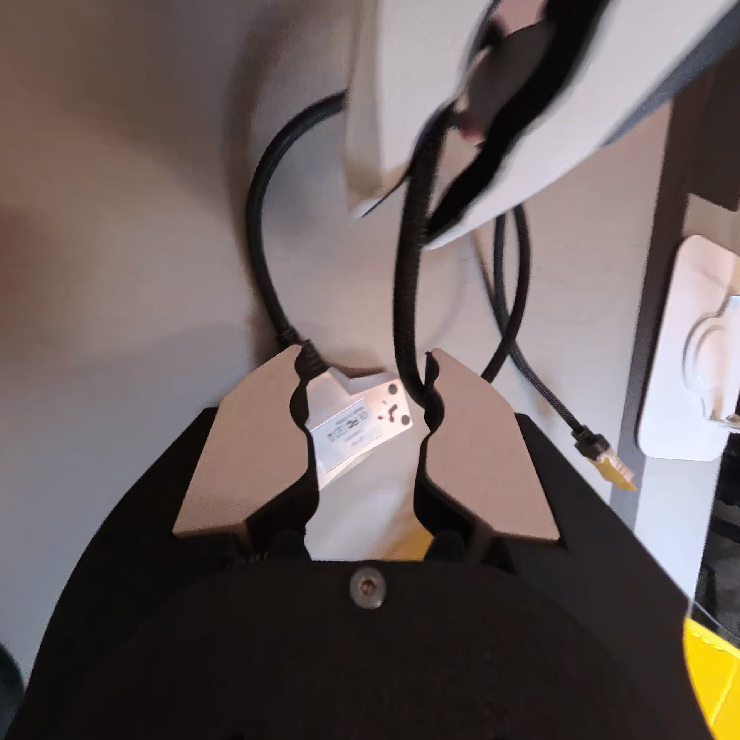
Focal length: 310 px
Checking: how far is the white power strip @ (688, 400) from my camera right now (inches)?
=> 13.1 in
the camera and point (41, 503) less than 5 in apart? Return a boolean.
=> false
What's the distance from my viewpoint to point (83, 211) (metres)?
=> 0.150 m
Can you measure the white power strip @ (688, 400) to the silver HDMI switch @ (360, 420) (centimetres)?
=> 37.4 cm
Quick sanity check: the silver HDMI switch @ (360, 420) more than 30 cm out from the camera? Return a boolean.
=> false
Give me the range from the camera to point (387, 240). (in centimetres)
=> 20.4 cm
